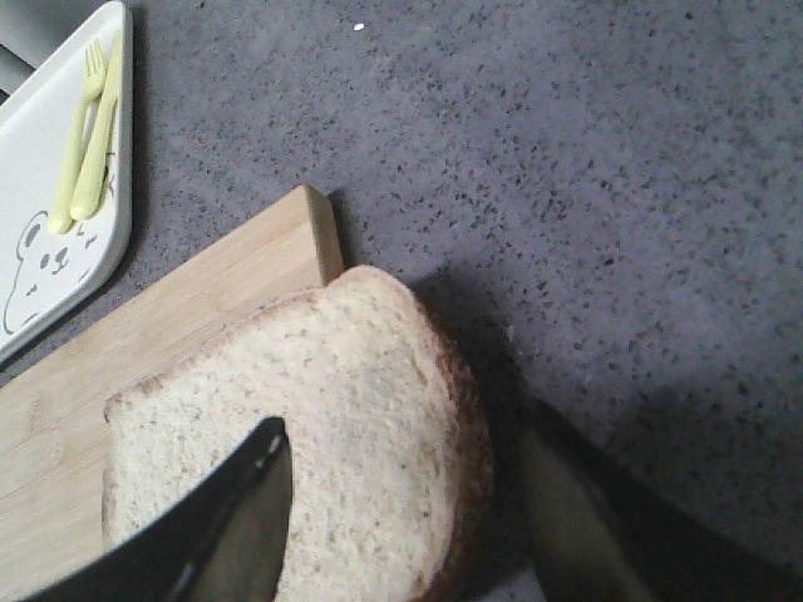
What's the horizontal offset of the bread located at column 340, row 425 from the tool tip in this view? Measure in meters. left 0.02 meters
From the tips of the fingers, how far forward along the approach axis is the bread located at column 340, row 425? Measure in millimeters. 48 millimeters
